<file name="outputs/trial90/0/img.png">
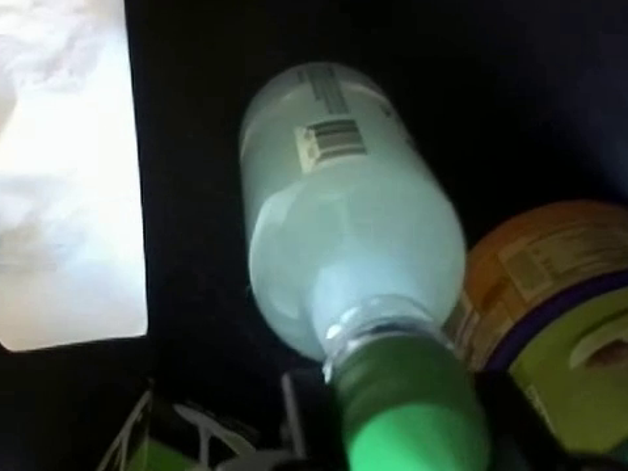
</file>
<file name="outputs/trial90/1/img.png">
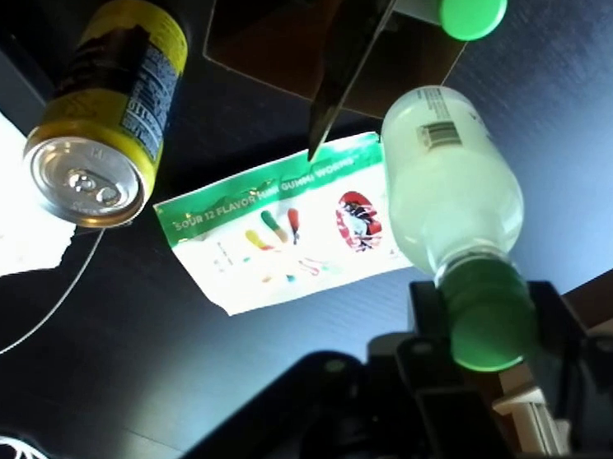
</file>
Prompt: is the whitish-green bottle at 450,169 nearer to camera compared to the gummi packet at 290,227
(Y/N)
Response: Y

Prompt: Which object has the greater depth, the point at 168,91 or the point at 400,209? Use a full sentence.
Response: Comparing how far the point at 168,91 and the point at 400,209 are from the camera, the farther is the point at 168,91.

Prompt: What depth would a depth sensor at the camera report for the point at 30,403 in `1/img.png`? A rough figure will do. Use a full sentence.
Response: The range from the camera to the point at 30,403 in `1/img.png` is 71cm.

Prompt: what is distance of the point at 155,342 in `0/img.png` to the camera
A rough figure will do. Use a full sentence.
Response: Looking through the camera, the point at 155,342 in `0/img.png` is about 33cm away.

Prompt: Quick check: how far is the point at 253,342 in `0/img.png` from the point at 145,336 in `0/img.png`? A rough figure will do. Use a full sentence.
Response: The Euclidean distance from the point at 253,342 in `0/img.png` to the point at 145,336 in `0/img.png` measures 4cm.

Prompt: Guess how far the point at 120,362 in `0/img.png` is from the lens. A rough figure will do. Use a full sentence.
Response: In camera coordinates, the point at 120,362 in `0/img.png` has a depth of 34cm.

